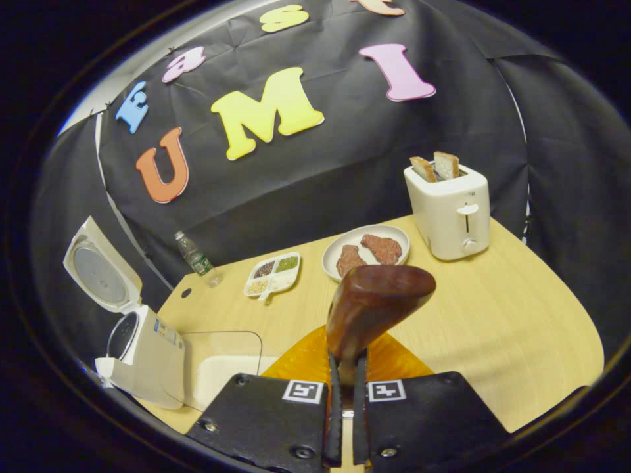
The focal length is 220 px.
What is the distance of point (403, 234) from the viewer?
441 mm

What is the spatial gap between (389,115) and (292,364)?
2.298ft

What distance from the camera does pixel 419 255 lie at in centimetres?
39.4

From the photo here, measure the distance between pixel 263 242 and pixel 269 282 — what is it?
0.970ft

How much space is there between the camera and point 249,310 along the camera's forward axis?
1.491 ft

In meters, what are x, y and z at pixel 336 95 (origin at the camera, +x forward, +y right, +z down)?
(0.522, 0.045, -0.507)

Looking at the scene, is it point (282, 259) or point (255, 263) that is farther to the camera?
point (255, 263)

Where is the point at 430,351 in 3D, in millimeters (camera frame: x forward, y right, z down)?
(208, 145, 173)

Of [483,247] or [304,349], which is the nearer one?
[304,349]

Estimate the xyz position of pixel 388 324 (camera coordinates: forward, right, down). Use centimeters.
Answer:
(6.9, 2.6, 3.8)

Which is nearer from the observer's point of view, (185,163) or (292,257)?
(292,257)

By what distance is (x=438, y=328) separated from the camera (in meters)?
0.233

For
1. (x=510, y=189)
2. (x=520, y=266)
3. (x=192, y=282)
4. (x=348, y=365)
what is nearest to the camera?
(x=348, y=365)

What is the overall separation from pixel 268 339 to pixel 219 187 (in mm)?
616

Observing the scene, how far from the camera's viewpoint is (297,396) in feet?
0.183

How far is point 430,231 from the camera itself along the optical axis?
337 mm

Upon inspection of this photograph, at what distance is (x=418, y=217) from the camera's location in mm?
415

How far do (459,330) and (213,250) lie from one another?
2.897 feet

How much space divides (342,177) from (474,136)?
0.501 metres

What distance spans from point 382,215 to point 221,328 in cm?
61.9

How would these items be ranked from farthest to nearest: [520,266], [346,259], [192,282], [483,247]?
[192,282]
[346,259]
[483,247]
[520,266]

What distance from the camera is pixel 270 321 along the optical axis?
39.6 centimetres

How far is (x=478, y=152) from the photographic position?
50.6 centimetres
